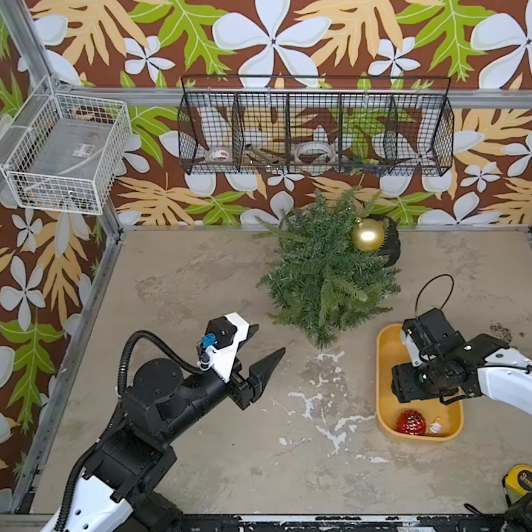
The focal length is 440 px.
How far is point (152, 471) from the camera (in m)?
0.531
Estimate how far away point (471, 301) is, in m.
1.089
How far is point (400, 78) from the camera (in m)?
0.936
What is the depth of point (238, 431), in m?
0.885
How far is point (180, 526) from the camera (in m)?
0.676
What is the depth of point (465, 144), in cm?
106.8
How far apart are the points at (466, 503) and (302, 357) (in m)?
0.419
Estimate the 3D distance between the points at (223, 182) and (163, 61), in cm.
32.4
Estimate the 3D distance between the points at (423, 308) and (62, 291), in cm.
84.7
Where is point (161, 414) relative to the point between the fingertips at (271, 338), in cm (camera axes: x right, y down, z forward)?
-12.0, 6.8, -15.5
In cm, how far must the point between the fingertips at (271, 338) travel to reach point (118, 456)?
25.9
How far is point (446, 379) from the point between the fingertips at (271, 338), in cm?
26.8
